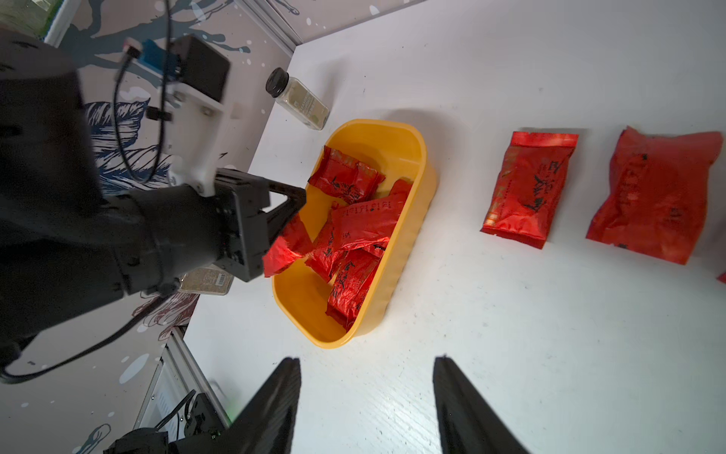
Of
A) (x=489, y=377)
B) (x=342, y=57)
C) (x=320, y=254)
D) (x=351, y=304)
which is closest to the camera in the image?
(x=489, y=377)

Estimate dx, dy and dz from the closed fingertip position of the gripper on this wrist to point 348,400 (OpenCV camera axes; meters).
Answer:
(-0.019, 0.144, 0.208)

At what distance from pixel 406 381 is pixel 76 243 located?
0.908ft

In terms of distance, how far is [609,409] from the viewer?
0.184 metres

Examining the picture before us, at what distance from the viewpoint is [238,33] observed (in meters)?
0.570

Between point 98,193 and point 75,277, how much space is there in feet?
0.117

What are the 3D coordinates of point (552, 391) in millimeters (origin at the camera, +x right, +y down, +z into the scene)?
(152, 125, 204)

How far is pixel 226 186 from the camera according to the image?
154 mm

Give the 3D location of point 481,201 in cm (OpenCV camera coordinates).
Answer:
(12.7, -2.3, 27.5)

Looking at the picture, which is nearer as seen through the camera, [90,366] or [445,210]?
[445,210]

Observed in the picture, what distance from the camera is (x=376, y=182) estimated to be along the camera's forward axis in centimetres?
35.1

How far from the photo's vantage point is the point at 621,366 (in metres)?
0.187

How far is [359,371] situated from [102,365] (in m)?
0.592

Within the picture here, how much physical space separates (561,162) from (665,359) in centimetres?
15.1

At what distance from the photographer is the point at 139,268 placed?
130 millimetres

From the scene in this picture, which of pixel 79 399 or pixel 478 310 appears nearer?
pixel 478 310

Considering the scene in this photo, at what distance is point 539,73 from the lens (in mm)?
276

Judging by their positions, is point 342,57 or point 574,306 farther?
point 342,57

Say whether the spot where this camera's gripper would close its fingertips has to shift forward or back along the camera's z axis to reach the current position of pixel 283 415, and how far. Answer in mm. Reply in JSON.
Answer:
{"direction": "back", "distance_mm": 17}

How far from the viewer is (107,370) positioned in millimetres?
535

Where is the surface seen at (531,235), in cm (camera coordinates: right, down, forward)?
(15.2, 0.9, 23.1)

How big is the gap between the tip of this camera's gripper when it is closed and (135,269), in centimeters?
12.4

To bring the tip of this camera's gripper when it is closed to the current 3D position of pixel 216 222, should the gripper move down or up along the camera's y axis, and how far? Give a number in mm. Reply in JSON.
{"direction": "up", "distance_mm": 52}

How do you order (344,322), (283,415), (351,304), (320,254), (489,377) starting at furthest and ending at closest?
(320,254), (344,322), (351,304), (489,377), (283,415)

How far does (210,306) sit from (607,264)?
63.2 cm

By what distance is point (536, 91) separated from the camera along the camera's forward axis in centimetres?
27.2

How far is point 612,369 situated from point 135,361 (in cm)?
81.4
